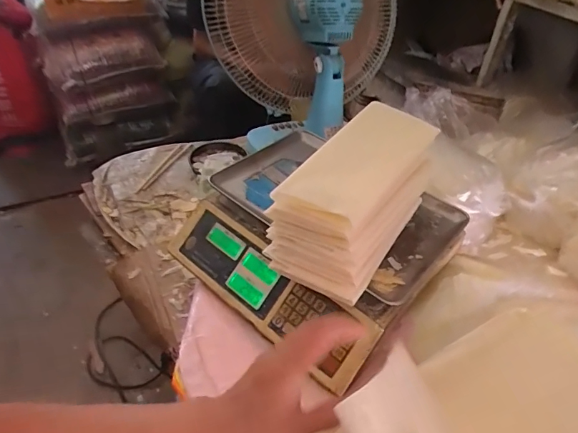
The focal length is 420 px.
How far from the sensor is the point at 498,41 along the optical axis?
107.0 centimetres

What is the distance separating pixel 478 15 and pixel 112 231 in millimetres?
1564

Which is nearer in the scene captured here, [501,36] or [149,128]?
[501,36]

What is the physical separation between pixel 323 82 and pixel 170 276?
18.89 inches

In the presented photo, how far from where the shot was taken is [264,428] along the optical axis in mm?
307

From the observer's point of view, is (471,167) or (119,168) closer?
(471,167)

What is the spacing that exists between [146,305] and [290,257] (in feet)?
1.000

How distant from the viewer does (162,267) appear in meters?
0.736

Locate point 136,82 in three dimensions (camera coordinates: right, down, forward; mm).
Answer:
(-604, -533, 1698)

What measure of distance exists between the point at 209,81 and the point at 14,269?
2.718 ft

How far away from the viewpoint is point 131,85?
5.580 ft

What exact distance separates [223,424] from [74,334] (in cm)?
104.4

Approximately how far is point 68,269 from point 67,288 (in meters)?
0.058

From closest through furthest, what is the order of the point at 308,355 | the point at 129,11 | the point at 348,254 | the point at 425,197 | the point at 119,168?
the point at 308,355
the point at 348,254
the point at 425,197
the point at 119,168
the point at 129,11

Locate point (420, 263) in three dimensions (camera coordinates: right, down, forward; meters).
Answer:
(0.176, 0.063, 0.555)

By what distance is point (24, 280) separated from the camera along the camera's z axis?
1.298 metres

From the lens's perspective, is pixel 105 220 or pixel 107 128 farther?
pixel 107 128

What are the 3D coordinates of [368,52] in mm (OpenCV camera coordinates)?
(194, -398, 1011)

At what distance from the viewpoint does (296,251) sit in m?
0.509

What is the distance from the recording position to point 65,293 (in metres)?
1.246

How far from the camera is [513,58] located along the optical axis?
4.545 feet

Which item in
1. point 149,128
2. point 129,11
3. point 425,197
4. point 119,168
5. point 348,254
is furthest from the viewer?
point 149,128

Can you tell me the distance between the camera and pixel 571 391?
1.731ft
